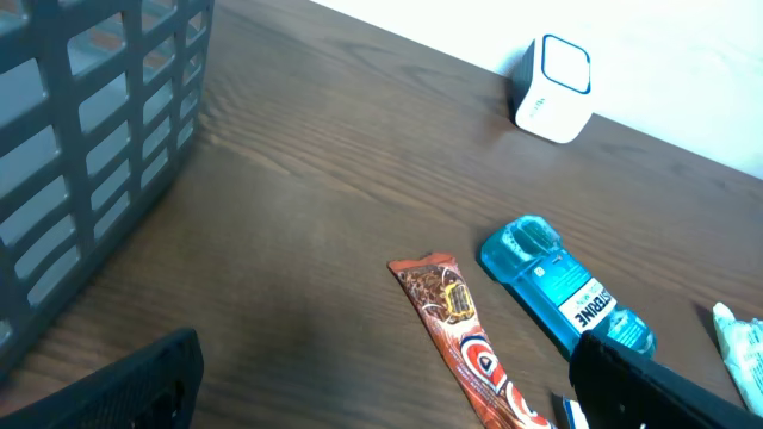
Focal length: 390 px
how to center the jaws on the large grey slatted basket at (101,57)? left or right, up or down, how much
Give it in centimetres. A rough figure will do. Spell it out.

ten centimetres left, then six centimetres up

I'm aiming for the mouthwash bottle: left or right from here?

right

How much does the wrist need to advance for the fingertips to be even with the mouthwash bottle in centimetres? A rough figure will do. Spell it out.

sixteen centimetres

